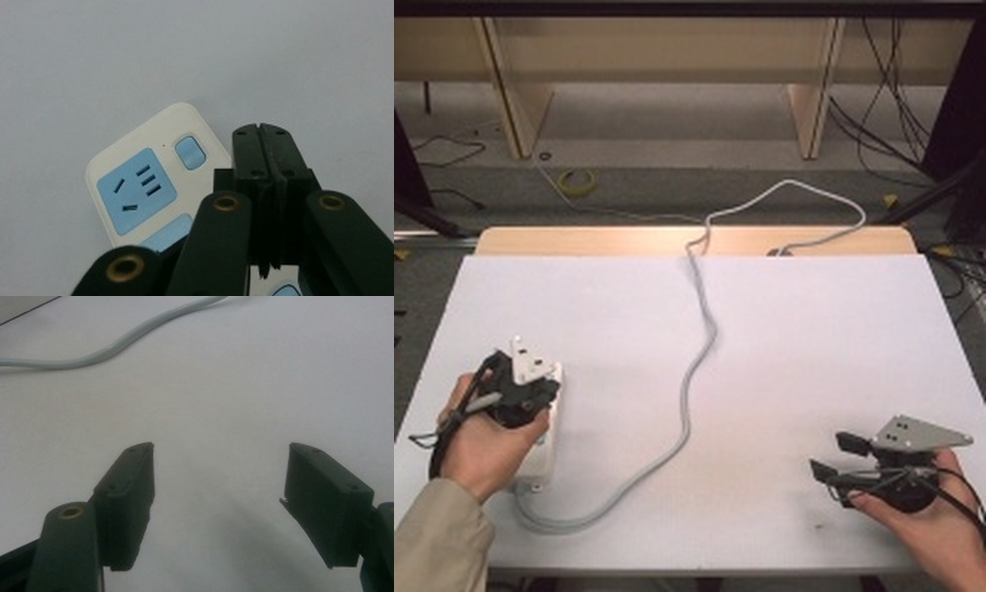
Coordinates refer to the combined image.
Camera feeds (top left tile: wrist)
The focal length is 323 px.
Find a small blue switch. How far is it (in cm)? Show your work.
Location: (190, 151)
Opposite edges: (180, 160), (200, 146)
Size in pixels = √((200 − 180)² + (160 − 146)²) = 24 px
Physical size ≈ 1.2 cm
Distance from the camera = focal length × physical size / size in pixels = 323 × 1.2 / 24 = 16.1 cm
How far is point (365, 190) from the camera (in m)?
0.168
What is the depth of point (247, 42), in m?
0.225
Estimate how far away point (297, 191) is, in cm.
7.9
